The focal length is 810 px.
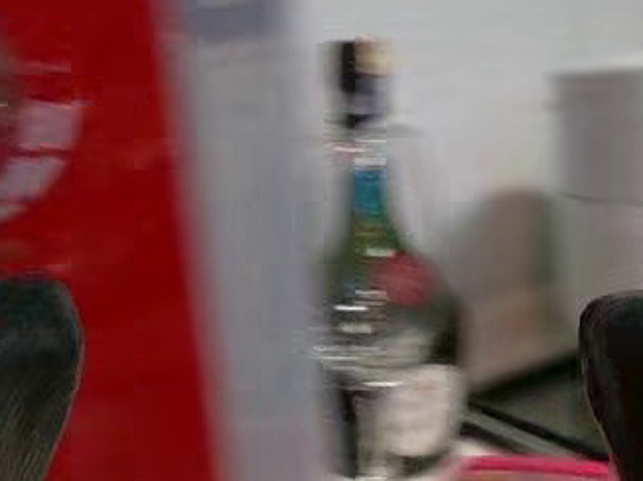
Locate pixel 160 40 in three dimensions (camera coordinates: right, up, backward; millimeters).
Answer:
(-46, 57, -226)

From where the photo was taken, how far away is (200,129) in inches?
9.42

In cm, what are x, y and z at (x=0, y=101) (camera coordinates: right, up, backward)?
(-8.1, 3.5, -19.6)

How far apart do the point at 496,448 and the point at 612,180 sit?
171 mm

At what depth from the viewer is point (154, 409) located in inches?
9.46

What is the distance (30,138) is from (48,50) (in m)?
0.02

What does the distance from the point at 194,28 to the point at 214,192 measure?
4.9 cm

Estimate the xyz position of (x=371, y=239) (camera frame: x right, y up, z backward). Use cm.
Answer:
(2.7, 0.0, -44.5)

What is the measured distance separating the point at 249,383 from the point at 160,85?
0.10 m

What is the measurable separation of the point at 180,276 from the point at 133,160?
0.126ft

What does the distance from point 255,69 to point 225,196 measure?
0.04m

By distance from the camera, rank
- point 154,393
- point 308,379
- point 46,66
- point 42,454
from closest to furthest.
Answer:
point 42,454 → point 46,66 → point 154,393 → point 308,379

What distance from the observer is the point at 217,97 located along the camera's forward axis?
0.24m

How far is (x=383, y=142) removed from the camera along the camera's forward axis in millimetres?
447

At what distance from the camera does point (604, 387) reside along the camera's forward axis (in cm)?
9.6

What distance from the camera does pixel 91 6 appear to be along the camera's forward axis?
21.2 centimetres

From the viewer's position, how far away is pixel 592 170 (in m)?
0.46

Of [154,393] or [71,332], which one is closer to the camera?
[71,332]

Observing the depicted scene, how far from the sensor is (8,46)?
19.7 cm

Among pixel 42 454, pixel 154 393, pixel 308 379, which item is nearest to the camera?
pixel 42 454

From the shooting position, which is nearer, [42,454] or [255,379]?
[42,454]

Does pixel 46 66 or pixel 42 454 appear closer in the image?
pixel 42 454

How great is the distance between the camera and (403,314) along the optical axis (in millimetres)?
418
